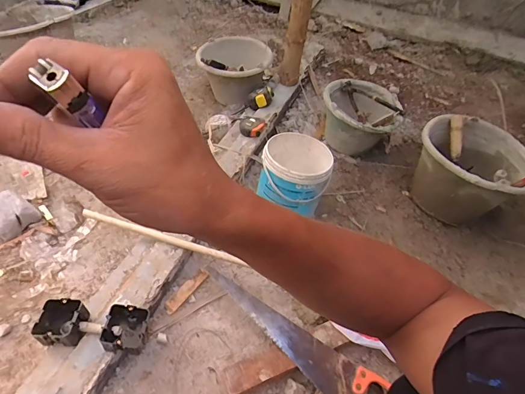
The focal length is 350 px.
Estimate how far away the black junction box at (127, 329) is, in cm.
64.2
